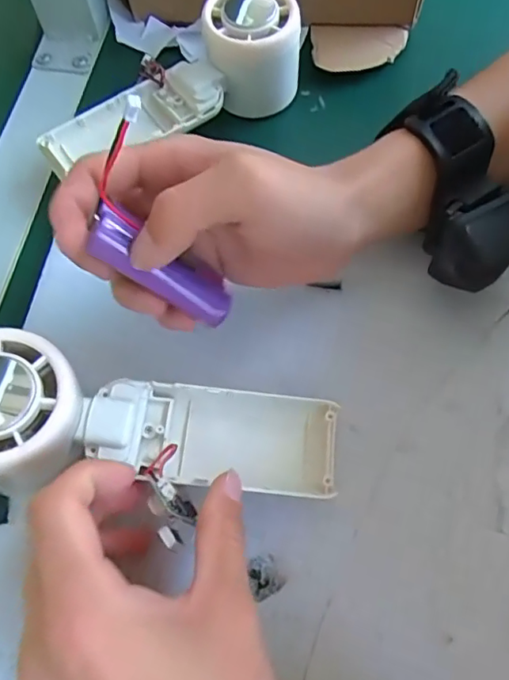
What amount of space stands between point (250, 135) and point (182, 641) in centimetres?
29.2

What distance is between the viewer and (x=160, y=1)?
1.195ft

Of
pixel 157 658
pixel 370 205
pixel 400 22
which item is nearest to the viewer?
pixel 157 658

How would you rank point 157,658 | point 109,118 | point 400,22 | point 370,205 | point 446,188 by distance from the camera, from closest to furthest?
point 157,658, point 370,205, point 446,188, point 109,118, point 400,22

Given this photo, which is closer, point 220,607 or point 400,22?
point 220,607

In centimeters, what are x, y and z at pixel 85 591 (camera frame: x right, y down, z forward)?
(-4.9, 7.3, 16.0)

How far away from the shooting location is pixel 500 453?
24.6 centimetres

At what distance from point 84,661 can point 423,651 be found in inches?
5.42

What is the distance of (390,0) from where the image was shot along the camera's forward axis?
1.123 feet

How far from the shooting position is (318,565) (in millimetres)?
235

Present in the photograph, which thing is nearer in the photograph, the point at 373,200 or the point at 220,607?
the point at 220,607

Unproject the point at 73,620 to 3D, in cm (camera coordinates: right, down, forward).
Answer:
(-5.2, 8.0, 15.6)

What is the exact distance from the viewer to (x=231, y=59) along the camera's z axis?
1.002 feet

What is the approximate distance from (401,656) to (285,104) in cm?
30.6

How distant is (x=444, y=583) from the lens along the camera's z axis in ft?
0.75

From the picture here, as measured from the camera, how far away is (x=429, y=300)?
278 mm

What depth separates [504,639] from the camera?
21.9 centimetres

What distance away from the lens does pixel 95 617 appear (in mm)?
157

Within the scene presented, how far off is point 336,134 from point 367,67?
0.152 feet

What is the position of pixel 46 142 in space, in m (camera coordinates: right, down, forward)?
(-0.117, -0.112, 0.306)

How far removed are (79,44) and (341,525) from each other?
0.35 meters

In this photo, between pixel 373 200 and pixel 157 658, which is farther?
pixel 373 200

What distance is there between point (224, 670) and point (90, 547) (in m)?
0.06
